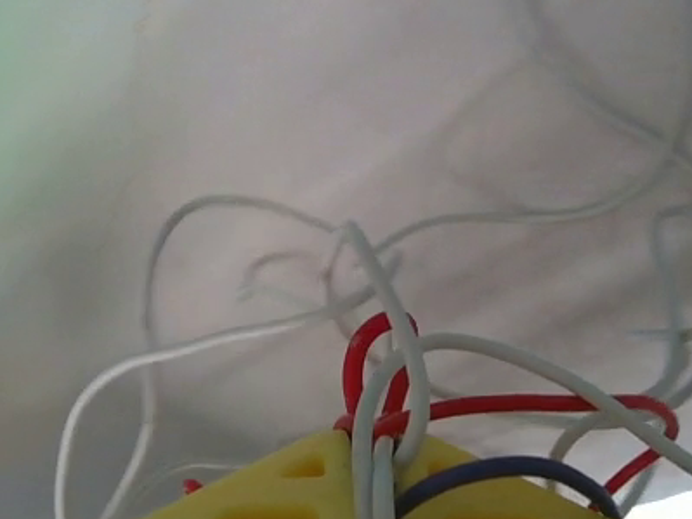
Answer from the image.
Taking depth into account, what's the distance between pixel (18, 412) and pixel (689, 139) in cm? 29.6
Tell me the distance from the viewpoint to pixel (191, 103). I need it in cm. 20.4
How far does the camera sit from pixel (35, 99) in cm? 25.4
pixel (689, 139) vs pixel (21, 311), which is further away pixel (21, 311)
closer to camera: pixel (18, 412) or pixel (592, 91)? pixel (592, 91)
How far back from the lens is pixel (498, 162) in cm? 14.9
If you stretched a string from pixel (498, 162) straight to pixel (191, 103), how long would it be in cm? 10.1
